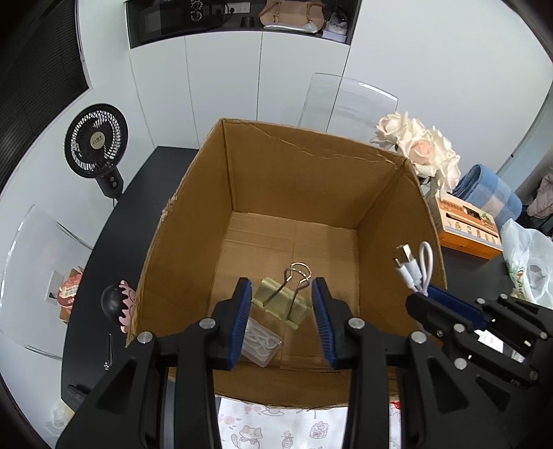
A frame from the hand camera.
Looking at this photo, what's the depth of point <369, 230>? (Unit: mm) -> 348 millimetres
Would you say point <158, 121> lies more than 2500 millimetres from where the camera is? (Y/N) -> N
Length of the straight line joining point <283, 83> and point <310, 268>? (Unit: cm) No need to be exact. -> 93 centimetres
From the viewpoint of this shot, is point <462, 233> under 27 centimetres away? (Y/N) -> N
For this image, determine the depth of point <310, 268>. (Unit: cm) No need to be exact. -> 36 centimetres
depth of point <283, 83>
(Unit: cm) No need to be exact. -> 87 centimetres
